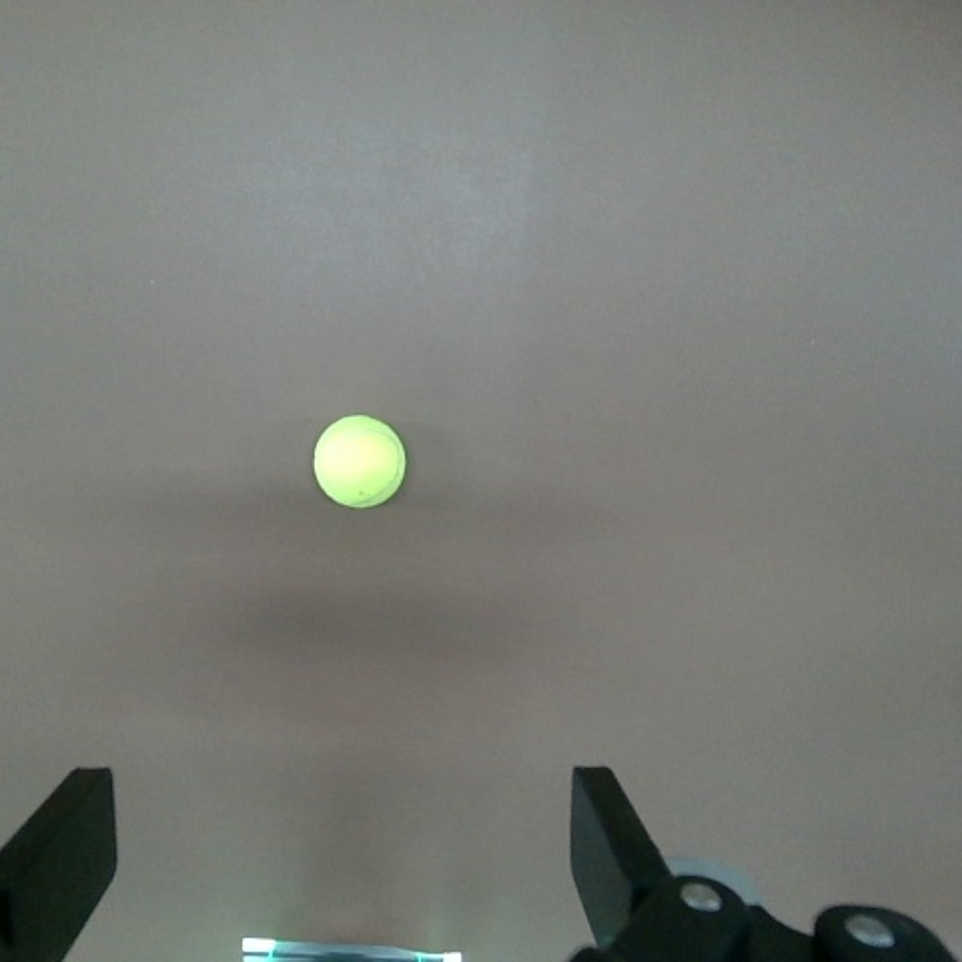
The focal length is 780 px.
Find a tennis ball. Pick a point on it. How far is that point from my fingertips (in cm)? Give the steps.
Where the fingertips would meet: at (346, 783), depth ≈ 16.4 cm
Tennis ball: at (359, 455), depth ≈ 54.1 cm
Ahead = object depth - fingertip depth = 54.1 - 16.4 = 37.7 cm
Right of the fingertips ≈ -1.4 cm
Down from the fingertips ≈ -8.6 cm
Total distance = sqrt(ahead^2 + right^2 + down^2) = sqrt(37.7^2 + (-1.4)^2 + (-8.6)^2) = 38.7 cm
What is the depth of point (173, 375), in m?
0.578
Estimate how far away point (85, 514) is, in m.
0.600
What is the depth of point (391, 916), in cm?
67.8
